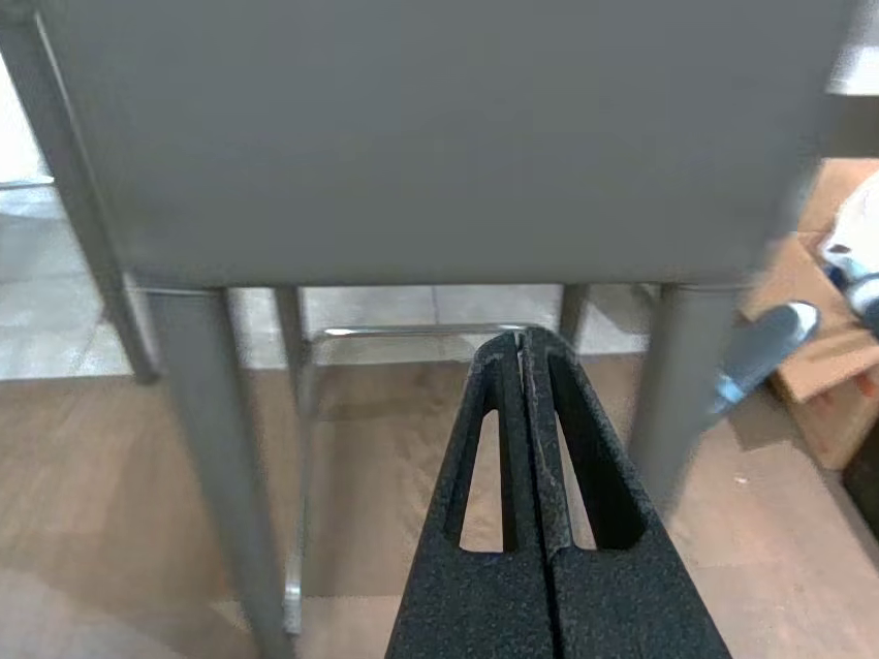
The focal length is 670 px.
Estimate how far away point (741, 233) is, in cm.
37.5
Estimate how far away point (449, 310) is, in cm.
123.3
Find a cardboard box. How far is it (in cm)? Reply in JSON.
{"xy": [836, 380], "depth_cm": 86.8}
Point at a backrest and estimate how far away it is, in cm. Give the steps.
Position in the image: (336, 140)
Endpoints: (83, 143), (817, 143)
Span in the image = 817 - 83 = 734 px
Real span ~ 36.1 cm
Depth = focal length * real span / span in the image = 670 * 36.1 / 734 = 33.0 cm
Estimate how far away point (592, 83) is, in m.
0.31
